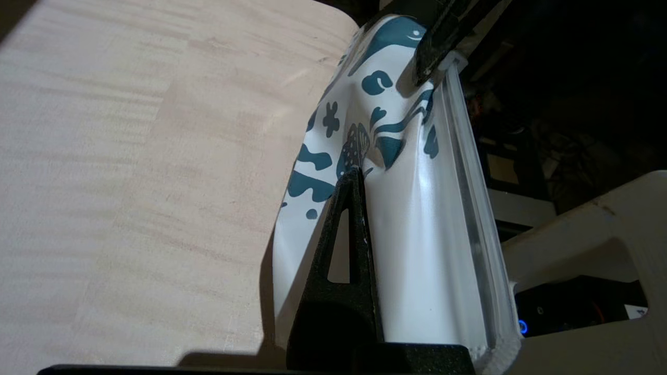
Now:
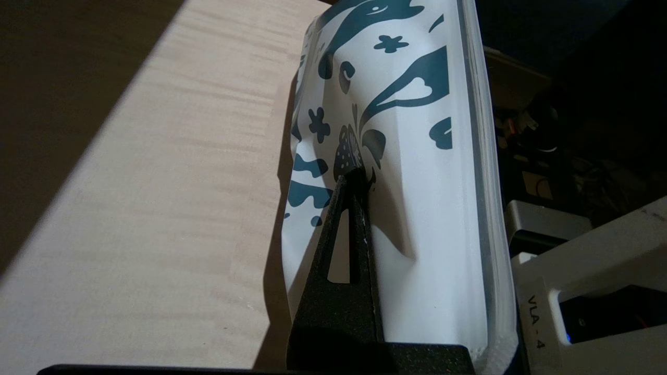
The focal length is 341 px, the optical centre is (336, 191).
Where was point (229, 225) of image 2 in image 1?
[82, 258]
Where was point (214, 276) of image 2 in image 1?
[52, 326]
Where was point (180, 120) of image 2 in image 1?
[33, 128]
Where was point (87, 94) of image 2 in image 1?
out of view
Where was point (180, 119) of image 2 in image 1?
[32, 127]
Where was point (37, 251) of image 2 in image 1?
out of view
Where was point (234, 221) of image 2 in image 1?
[90, 253]
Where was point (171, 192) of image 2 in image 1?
[6, 222]
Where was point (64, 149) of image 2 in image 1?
out of view
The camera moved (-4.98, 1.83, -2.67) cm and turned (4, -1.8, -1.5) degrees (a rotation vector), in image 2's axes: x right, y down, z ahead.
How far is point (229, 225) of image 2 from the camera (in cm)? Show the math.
Match in image 1: (82, 258)
Lens distortion: small
Without the rotation = (82, 258) rotated by (-4, 1.8, 1.5) degrees = (93, 275)
Parallax in x = 93 - 229 = -136 px
Pixels from centre = 93 - 336 = -243 px
Depth = (focal length · move right - pixels from centre · move ahead) / parallax = (341 · (-4.98) - (-243) · (-2.67)) / (-136) = (-1698.18 - 648.81) / (-136) = -2346.99 / (-136) = 17.3 cm
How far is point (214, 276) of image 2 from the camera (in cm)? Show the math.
Match in image 1: (52, 326)
Lens distortion: small
Without the rotation = (52, 326) rotated by (-4, 1.8, 1.5) degrees = (58, 343)
Parallax in x = 58 - 214 = -156 px
Pixels from centre = 58 - 336 = -278 px
Depth = (focal length · move right - pixels from centre · move ahead) / parallax = (341 · (-4.98) - (-278) · (-2.67)) / (-156) = (-1698.18 - 742.26) / (-156) = -2440.44 / (-156) = 15.6 cm
